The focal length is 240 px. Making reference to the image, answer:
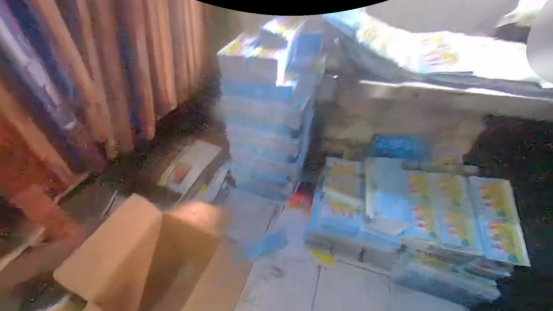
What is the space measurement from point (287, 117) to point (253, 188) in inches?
18.04

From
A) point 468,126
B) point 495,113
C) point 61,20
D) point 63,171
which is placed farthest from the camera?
point 468,126

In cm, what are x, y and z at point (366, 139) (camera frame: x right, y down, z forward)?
(49.5, -8.5, 131.7)

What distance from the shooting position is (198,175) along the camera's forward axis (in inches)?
52.95

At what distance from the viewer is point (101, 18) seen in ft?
2.052

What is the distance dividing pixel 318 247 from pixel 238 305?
0.434m

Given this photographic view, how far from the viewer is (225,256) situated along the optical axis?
1064 millimetres

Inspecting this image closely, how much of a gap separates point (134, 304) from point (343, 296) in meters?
0.838

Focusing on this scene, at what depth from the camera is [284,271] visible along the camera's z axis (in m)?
1.113

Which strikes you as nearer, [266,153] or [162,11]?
[162,11]

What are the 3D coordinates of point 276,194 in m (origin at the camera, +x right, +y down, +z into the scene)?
(0.001, 0.205, 1.264)

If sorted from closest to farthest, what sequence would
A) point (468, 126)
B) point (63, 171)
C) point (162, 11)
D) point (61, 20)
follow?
point (61, 20) < point (63, 171) < point (162, 11) < point (468, 126)

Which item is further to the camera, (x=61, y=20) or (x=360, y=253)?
(x=360, y=253)

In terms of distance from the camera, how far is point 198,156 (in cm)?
134.3

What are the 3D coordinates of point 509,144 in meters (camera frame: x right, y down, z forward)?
(0.861, -0.042, 0.884)

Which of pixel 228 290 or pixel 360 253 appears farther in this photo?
pixel 360 253

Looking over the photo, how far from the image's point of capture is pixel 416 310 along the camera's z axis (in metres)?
0.952

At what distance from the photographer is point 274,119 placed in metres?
1.063

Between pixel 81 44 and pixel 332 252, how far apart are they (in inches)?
46.63

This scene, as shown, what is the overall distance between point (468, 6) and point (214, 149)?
1368 mm

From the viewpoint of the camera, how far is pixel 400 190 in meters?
1.051

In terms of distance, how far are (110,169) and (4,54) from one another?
0.392 meters

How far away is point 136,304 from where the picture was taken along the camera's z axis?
0.860 meters
